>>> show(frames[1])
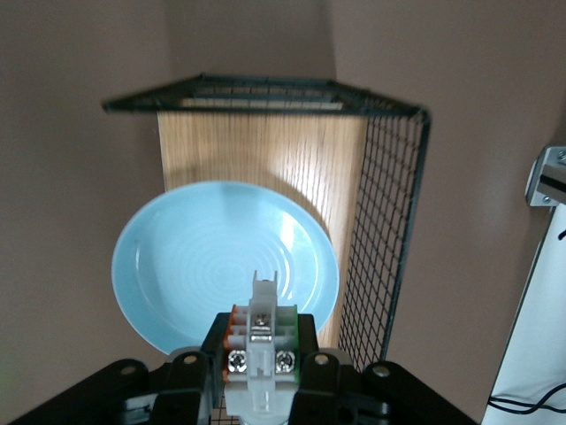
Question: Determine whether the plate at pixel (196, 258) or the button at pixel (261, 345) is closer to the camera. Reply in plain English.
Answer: The nearer one is the button.

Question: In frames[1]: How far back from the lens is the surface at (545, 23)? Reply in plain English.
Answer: I'd estimate 37.4 cm.

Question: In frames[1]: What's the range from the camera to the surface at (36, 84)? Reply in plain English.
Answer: 37.4 cm from the camera.

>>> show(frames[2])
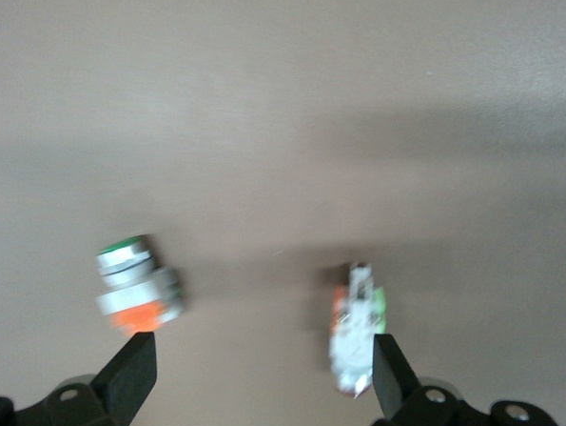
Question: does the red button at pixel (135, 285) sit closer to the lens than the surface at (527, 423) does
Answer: no

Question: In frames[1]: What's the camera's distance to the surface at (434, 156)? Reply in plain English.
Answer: I'd estimate 42.9 cm.

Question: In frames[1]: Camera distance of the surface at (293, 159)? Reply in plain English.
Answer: The depth is 26.5 cm.

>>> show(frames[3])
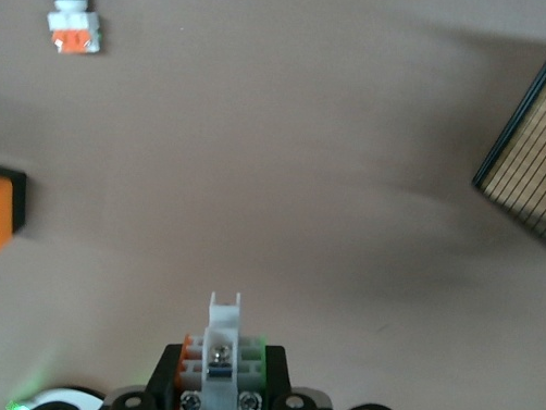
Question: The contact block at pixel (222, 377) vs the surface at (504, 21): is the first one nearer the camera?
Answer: yes

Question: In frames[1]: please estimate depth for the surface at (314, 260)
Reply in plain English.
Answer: Estimated at 29.1 cm.

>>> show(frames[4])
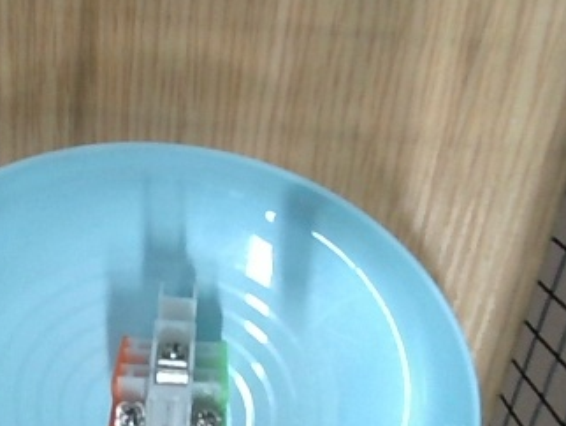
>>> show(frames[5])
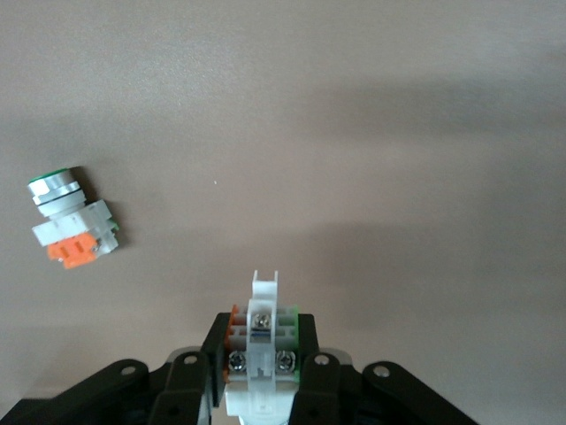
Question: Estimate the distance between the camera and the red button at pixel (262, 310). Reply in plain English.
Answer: Depth: 13.5 cm.

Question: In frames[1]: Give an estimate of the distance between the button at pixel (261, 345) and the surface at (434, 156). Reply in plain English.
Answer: Straight line: 38.0 cm.

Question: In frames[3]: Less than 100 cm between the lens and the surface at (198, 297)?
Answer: yes

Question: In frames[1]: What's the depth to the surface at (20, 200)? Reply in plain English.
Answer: Estimated at 42.5 cm.

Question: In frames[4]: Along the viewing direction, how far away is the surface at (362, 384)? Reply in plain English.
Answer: Somewhere near 20.2 cm.

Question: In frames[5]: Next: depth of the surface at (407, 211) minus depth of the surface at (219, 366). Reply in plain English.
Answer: The surface at (407, 211) sits 9.8 cm further back.

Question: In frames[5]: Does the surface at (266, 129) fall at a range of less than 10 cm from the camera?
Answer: no

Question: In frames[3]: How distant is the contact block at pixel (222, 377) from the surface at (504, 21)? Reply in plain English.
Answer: About 44.3 cm.

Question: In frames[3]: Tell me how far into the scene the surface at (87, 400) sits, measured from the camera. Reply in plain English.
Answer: Maybe 61.1 cm.

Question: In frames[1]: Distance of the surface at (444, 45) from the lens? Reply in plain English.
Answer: It's roughly 37.8 cm from the lens.

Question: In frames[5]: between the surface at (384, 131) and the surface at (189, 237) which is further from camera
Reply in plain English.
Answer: Looks like the surface at (189, 237).

